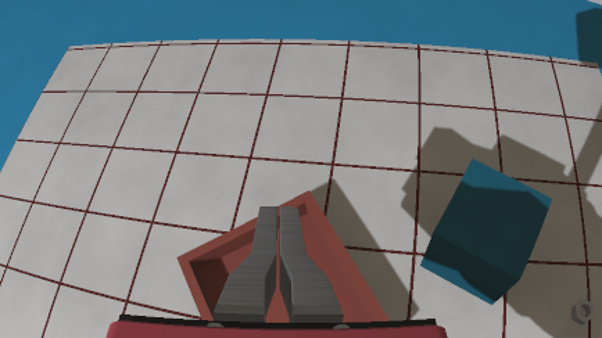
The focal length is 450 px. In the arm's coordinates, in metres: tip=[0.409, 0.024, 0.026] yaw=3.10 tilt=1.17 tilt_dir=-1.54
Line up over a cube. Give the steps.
Cube: at (486, 233)
Spot straight below the gripper: (305, 295)
Gap right in the image: about 0.097 m
Gap up in the image: about 0.012 m
Image right, in the arm's axes = (cos(yaw), sin(yaw)) = (cos(3.10), sin(3.10)) = (-0.999, 0.042)
Image up, in the arm's axes = (-sin(yaw), cos(yaw)) = (-0.042, -0.999)
Move = gap right * image right + gap up * image up = 0.097 * (-0.999, 0.042) + 0.012 * (-0.042, -0.999) = (-0.097, -0.008) m
Target = tip + move = (0.409, 0.024) + (-0.097, -0.008) = (0.312, 0.016) m
Distance to move = sqrt((-0.097)^2 + (-0.008)^2) = 0.097 m
Lined up before the move (within 0.02 m)? 0.097 >= 0.02, so no
